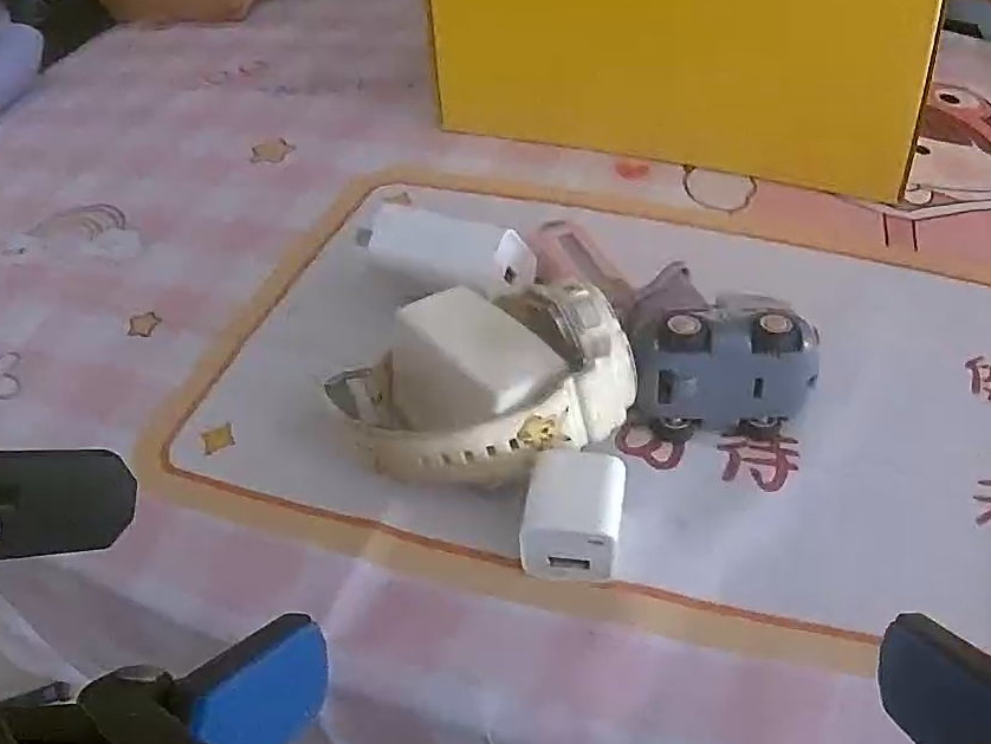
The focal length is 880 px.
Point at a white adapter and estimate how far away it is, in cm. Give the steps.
Location: (440, 252)
Opposite edges: (357, 236), (536, 273)
Size in pixels = √((536 − 357)² + (273 − 236)²) = 183 px
Real size ≈ 6.8 cm
Depth = focal length × real size / size in pixels = 880 × 6.8 / 183 = 32.7 cm
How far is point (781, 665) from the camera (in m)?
0.235
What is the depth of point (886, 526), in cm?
26.9
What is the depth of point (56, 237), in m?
0.384
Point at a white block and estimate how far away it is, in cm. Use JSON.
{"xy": [466, 364], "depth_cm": 25.6}
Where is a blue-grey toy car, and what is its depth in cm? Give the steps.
Location: (730, 364)
Opposite edges: (635, 354), (817, 344)
Size in pixels = √((817 − 635)² + (354 − 344)²) = 182 px
Real size ≈ 5.8 cm
Depth = focal length × real size / size in pixels = 880 × 5.8 / 182 = 28.0 cm
